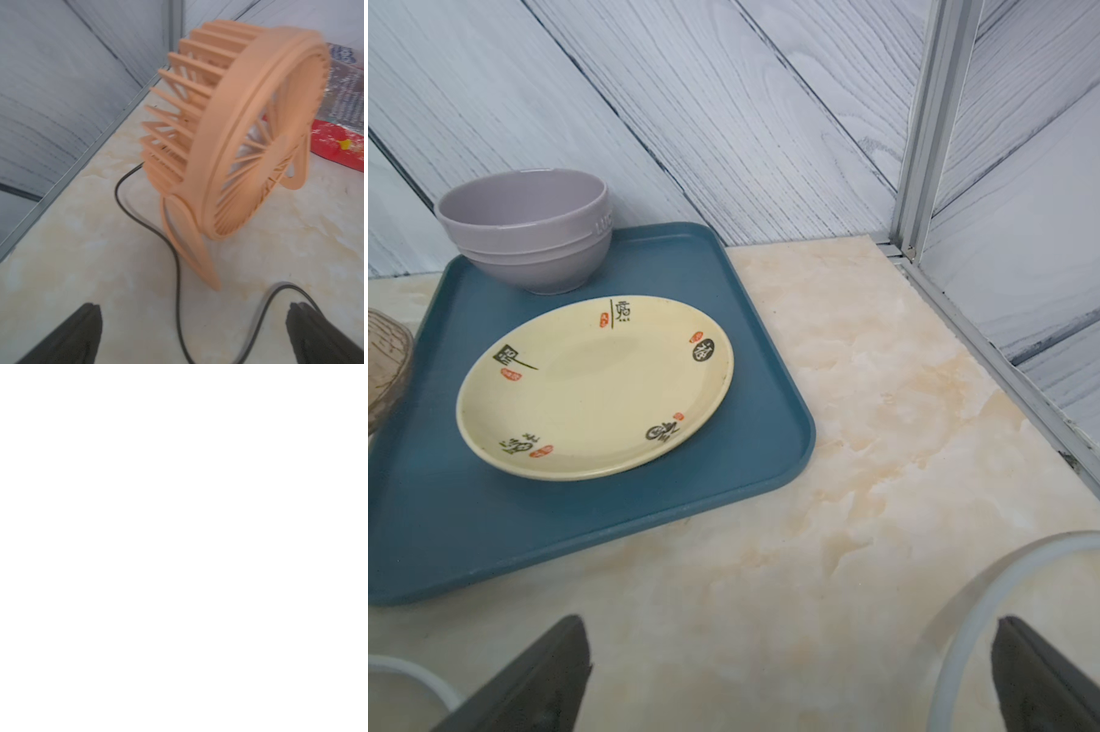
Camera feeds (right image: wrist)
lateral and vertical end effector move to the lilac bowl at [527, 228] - Left: 7.0 in; up: 2.0 in.
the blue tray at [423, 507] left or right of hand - Left.
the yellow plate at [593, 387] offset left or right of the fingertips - Left: 4.7 in.
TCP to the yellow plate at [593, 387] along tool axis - 6.0 in.
